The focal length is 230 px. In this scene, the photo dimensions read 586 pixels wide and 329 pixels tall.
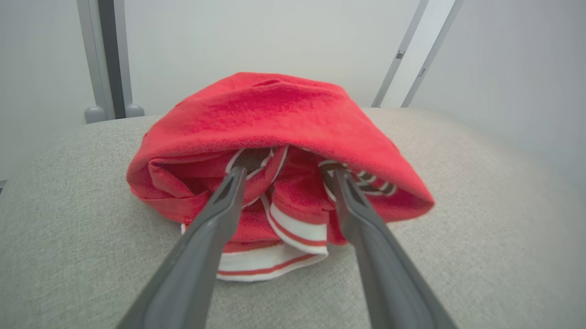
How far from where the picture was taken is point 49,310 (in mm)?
118

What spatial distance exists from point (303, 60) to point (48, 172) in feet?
2.310

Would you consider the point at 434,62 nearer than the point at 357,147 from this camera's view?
No

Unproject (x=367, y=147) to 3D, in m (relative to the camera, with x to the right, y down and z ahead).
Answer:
(0.032, -0.006, 0.095)

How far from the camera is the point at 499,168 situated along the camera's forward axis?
1.262ft

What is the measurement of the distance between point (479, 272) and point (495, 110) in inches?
31.84

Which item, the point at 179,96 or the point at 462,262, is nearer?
the point at 462,262

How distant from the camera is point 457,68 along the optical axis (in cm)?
78.9

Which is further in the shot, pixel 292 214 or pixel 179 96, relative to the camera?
pixel 179 96

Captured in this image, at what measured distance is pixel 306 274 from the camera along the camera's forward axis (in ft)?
0.504

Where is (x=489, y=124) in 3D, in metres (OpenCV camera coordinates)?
(0.687, -0.132, 0.750)

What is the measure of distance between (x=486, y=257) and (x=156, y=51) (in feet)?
2.191

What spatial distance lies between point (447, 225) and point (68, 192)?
0.355 m

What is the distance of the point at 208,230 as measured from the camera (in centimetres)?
7.2

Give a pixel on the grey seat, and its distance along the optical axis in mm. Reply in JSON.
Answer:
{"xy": [458, 205], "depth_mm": 257}

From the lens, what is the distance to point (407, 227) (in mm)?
210

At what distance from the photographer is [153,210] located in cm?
17.7

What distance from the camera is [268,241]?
14.5 cm
